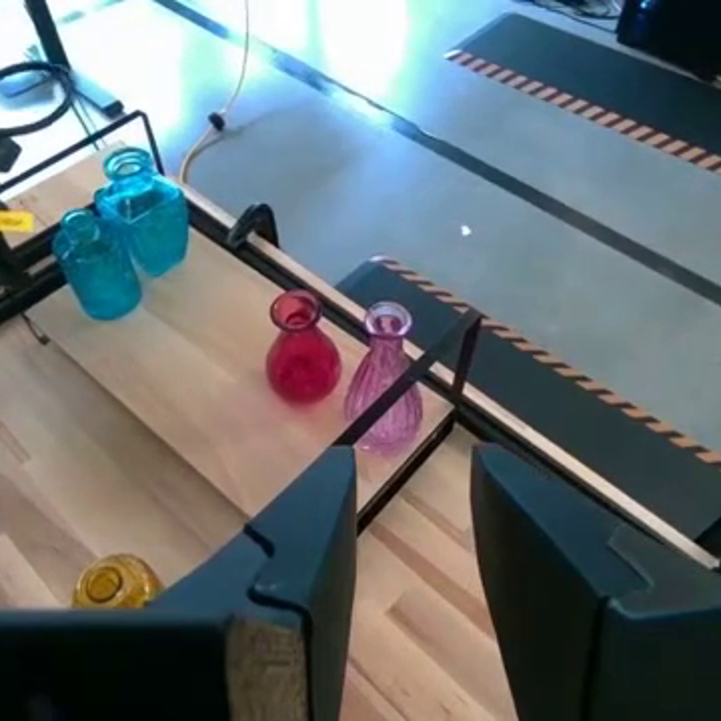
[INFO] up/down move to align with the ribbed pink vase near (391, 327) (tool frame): down: 8.8 cm
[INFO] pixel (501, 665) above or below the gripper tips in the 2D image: below
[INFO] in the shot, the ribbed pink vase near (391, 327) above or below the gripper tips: above
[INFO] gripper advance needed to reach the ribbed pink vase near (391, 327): 35.4 cm
